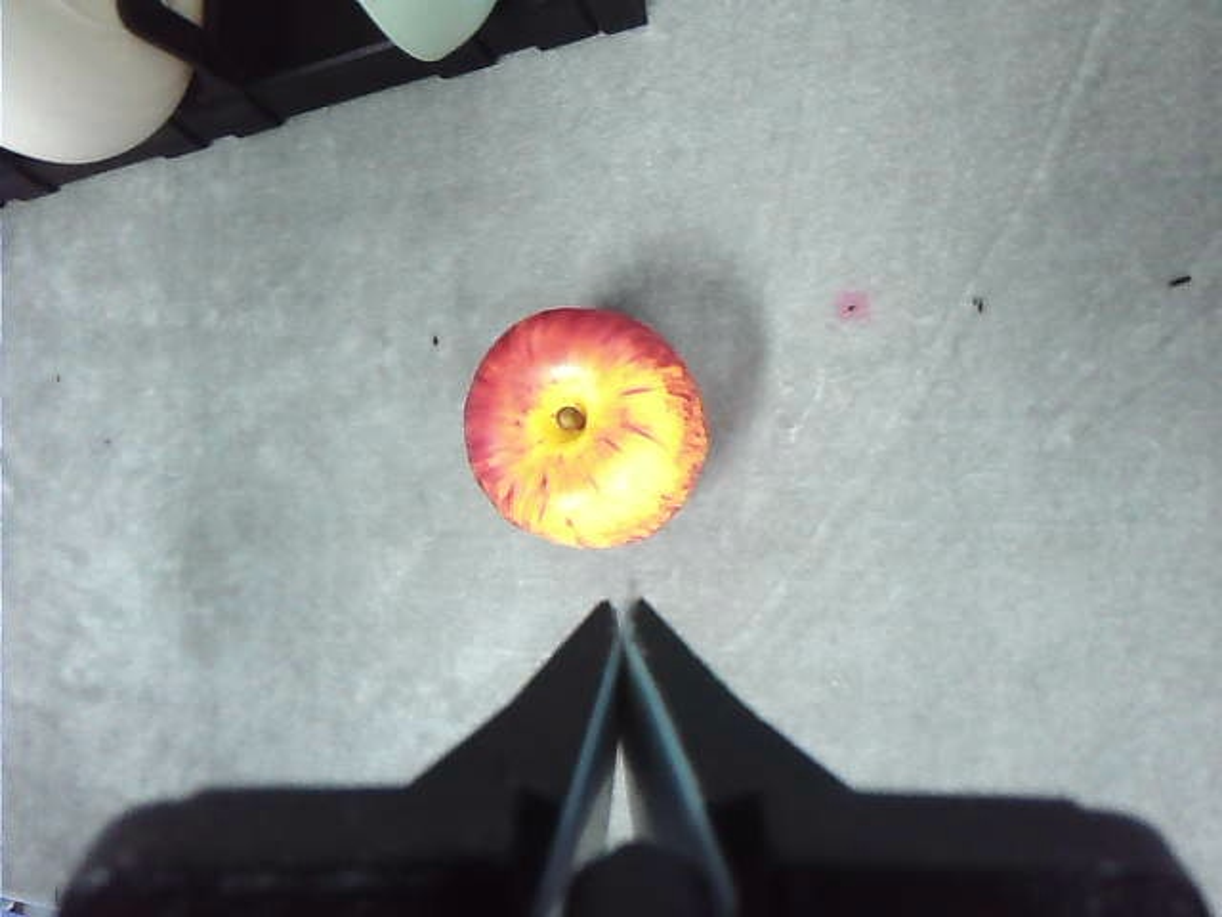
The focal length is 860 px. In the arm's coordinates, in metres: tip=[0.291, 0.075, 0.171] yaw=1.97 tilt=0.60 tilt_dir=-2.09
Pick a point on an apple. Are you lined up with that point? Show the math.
Apple: pixel (587, 434)
Where the gripper would land if lowered vertically: (811, 580)
Offset right in the picture ~ -0.053 m
Offset up in the picture ~ 0.043 m
Picture right, in the arm's axes = (cos(yaw), sin(yaw)) = (cos(1.97), sin(1.97)) = (-0.389, 0.921)
Picture up, in the arm's axes = (-sin(yaw), cos(yaw)) = (-0.921, -0.389)
Move = offset right * picture right + offset up * picture up = -0.053 * (-0.389, 0.921) + 0.043 * (-0.921, -0.389) = (-0.019, -0.066) m
Goal = tip + move = (0.291, 0.075) + (-0.019, -0.066) = (0.272, 0.009) m
Length of the move = sqrt((-0.019)**2 + (-0.066)**2) = 0.069 m
Lined up (within 0.02 m)? 0.069 >= 0.02, so no
